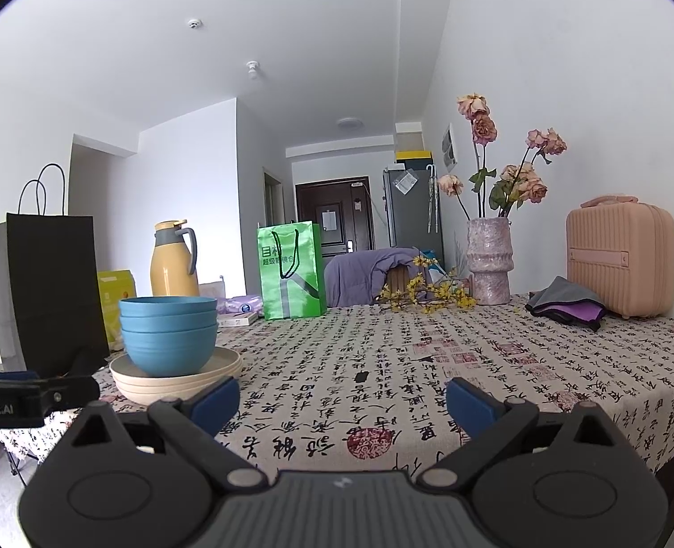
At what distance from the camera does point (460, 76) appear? In camera coordinates, point (460, 76) has a depth of 187.3 cm.
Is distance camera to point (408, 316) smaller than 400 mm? No
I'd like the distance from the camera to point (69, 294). Point (69, 294) is at a depth of 52.6 cm.
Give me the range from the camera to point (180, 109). The distance from the camera to point (180, 109) is 306.9 cm.
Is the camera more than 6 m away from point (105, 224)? No
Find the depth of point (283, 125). Point (283, 125) is at a depth of 405.3 cm.
